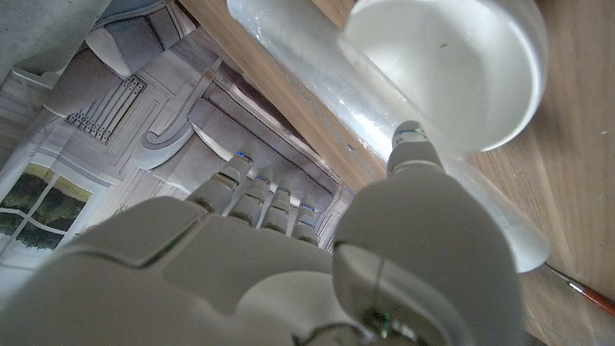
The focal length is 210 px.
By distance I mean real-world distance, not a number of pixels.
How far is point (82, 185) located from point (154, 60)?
363 mm

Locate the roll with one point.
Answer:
(317, 71)

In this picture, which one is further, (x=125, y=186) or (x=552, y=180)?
(x=125, y=186)

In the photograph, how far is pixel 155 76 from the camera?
582mm

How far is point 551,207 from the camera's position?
241 mm

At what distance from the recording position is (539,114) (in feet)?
0.575

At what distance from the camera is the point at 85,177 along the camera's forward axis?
1.846 feet

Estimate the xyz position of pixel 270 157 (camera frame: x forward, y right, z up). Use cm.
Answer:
(76.5, -13.9, 7.7)

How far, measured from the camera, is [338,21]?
9.54 inches

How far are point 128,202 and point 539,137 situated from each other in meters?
0.861

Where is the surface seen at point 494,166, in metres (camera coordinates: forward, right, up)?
(0.253, 0.220, 0.015)

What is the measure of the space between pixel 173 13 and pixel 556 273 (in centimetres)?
94.7

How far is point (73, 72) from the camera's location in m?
0.496

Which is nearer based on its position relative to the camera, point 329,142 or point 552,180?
point 552,180

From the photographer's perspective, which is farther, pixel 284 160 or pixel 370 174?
pixel 284 160

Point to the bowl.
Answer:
(461, 58)

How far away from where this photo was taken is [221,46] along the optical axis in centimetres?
61.5

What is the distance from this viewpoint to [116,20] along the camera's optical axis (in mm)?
511

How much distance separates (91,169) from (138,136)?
0.137m
